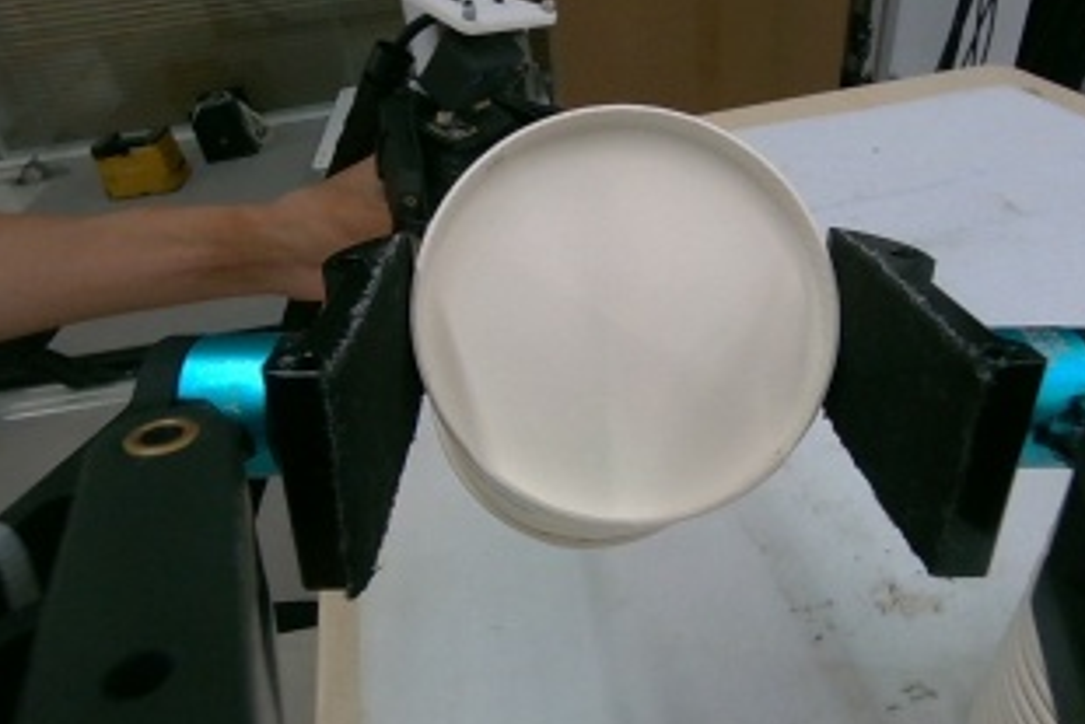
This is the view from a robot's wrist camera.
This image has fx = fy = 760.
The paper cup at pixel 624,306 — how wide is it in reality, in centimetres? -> About 5.6 cm, judging by the image.
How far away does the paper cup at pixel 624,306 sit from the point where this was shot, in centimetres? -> It's 10.4 cm away.
